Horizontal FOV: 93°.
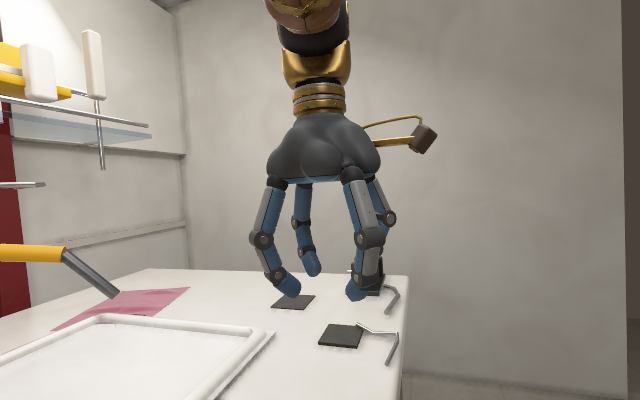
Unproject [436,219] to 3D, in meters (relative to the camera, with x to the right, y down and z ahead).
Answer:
(0.706, 0.118, 1.847)

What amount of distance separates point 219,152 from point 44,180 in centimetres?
101.7

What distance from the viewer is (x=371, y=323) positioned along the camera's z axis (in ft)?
2.801

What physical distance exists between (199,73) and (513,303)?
102.29 inches

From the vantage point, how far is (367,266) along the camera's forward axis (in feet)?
0.925

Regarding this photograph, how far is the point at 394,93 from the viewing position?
1.871 m

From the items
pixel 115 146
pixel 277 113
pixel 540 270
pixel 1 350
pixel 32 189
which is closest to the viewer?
pixel 1 350

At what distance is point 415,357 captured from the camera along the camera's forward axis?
1.943m

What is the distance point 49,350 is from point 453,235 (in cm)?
183.3

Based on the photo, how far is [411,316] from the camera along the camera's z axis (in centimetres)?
193.3

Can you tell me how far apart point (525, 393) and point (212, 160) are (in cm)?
248.1

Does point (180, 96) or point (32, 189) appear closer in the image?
point (32, 189)

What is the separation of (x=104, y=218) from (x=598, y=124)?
2775mm

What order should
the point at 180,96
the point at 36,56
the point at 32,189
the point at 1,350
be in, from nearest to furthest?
the point at 1,350 → the point at 36,56 → the point at 32,189 → the point at 180,96

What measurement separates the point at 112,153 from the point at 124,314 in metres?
1.306

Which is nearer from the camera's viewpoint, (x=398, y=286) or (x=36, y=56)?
(x=398, y=286)

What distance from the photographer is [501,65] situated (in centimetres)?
168.6

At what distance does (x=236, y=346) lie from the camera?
29.88 inches

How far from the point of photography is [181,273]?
5.011 feet

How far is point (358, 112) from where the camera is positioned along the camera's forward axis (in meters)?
1.946

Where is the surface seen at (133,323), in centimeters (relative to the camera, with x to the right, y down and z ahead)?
(-56.6, 37.5, 92.5)

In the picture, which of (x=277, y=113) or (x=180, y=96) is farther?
(x=180, y=96)

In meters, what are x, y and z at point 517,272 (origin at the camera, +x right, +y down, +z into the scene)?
(1.122, 0.412, 1.733)
